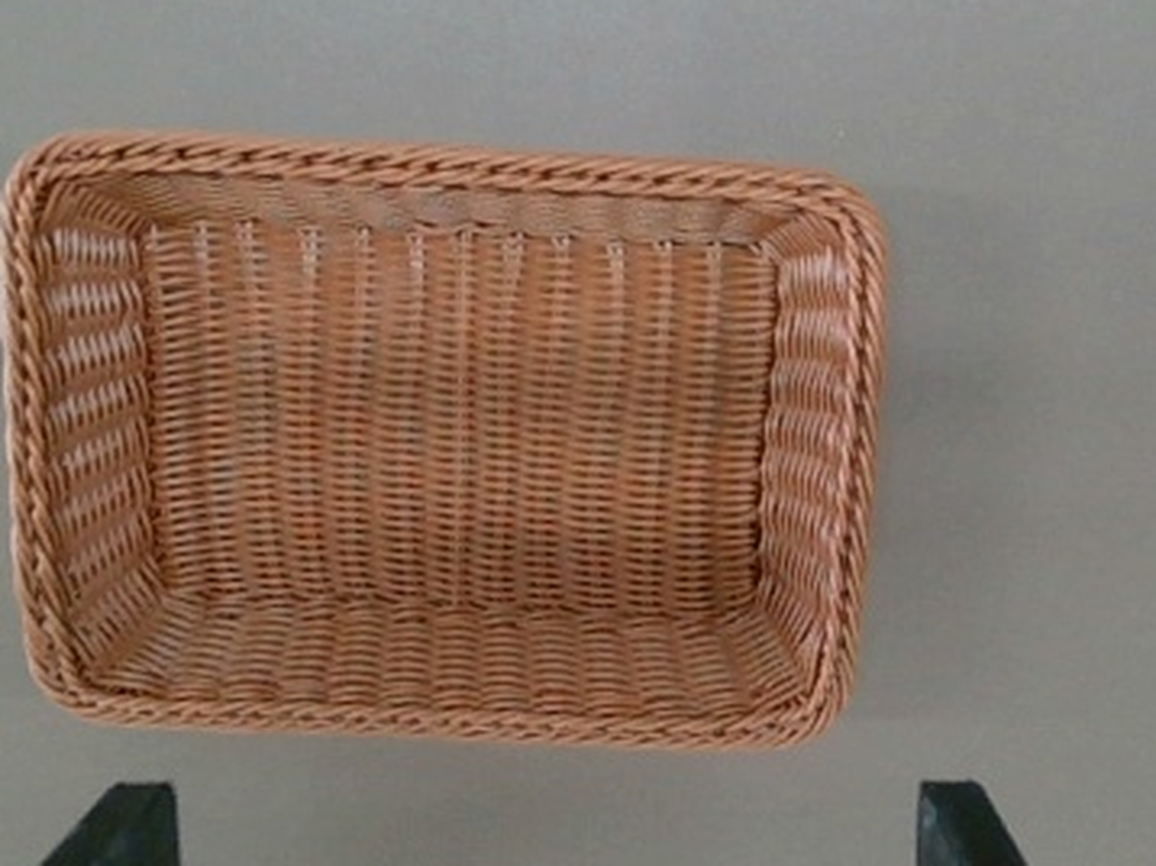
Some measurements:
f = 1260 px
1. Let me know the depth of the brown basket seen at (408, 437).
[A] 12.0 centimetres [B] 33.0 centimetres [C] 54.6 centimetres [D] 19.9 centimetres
[C]
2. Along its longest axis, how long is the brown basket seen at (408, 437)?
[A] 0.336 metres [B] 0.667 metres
[A]
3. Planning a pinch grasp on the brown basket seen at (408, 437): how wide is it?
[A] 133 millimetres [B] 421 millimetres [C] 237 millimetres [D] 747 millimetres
[C]
